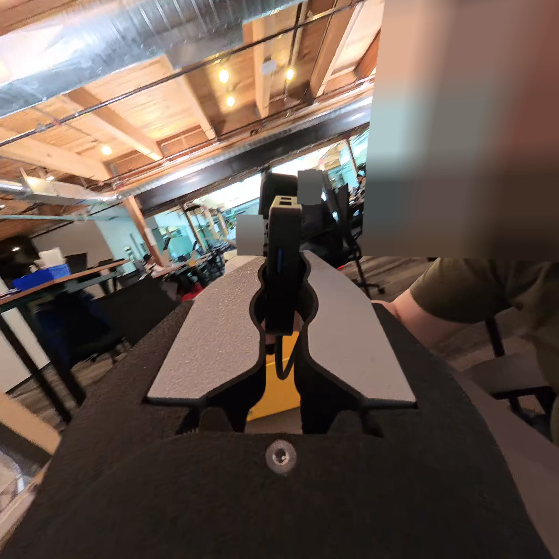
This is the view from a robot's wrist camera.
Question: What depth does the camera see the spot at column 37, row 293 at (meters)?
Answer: About 2.038 m.

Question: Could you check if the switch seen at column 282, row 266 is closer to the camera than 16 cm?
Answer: Yes.

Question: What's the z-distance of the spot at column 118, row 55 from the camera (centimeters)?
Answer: About 199.2 cm.

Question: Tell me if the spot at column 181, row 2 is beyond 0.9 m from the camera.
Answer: Yes.

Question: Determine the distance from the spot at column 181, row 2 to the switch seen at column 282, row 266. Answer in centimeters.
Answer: About 270.3 cm.

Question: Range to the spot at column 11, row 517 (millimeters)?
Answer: About 269 mm.

